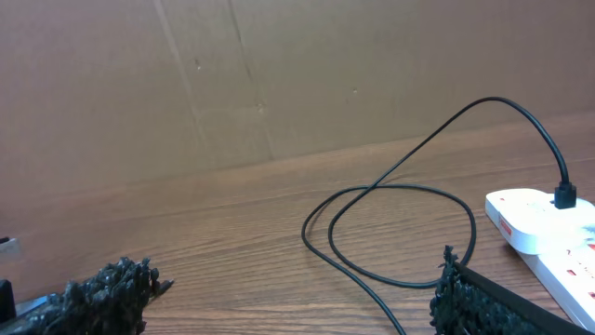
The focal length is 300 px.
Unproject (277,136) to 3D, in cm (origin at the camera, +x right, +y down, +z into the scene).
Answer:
(-3.7, -6.3, 63.7)

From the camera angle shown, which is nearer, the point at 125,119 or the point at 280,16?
the point at 280,16

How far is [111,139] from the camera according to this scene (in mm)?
692

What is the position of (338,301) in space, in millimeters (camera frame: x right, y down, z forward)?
(44, 135, 300)

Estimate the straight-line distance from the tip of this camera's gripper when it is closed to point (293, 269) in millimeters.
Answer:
274

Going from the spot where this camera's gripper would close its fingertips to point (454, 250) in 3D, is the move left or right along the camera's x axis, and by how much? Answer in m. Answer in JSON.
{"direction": "right", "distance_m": 0.172}

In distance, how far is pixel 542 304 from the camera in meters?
0.25

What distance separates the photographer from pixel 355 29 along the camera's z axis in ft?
1.75

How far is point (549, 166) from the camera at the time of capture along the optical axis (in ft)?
1.35

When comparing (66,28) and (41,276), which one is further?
(66,28)

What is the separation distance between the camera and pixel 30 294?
0.43m

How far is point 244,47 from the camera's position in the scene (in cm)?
57.1

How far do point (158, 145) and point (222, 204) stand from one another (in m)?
0.26

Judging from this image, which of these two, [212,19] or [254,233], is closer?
[254,233]

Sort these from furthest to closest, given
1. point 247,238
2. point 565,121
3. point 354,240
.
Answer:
point 565,121 → point 247,238 → point 354,240

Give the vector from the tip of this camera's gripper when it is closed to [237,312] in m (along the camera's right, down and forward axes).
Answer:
(-0.061, 0.120, 0.223)

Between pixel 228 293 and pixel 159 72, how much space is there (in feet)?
1.56

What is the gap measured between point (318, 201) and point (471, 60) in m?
0.37

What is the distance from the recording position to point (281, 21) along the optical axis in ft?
1.78

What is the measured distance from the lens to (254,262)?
38.0 cm

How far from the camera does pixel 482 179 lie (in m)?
0.42

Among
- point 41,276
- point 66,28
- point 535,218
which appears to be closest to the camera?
point 535,218

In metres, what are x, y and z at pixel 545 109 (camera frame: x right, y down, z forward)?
(0.457, -0.104, 0.546)

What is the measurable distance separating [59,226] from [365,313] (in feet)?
2.13

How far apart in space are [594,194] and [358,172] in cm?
29.6

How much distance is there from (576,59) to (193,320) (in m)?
0.71

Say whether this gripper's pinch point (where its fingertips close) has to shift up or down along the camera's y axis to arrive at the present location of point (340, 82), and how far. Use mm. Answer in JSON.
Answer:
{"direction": "up", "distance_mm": 194}
